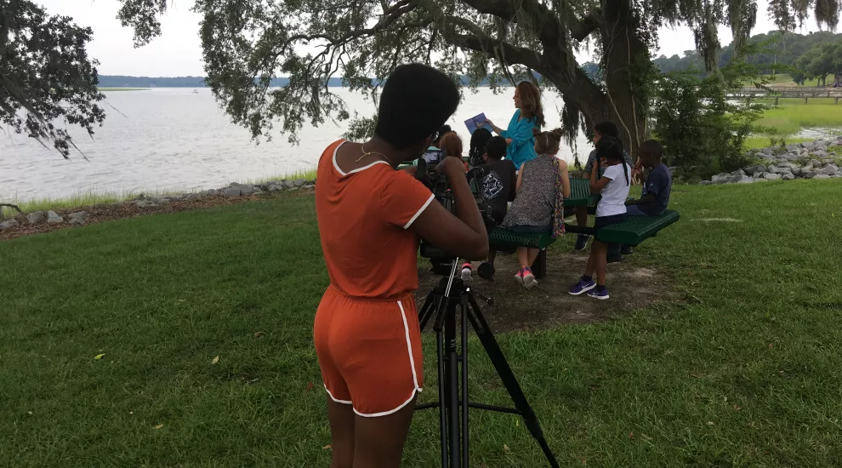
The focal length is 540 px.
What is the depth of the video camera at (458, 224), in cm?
169.8
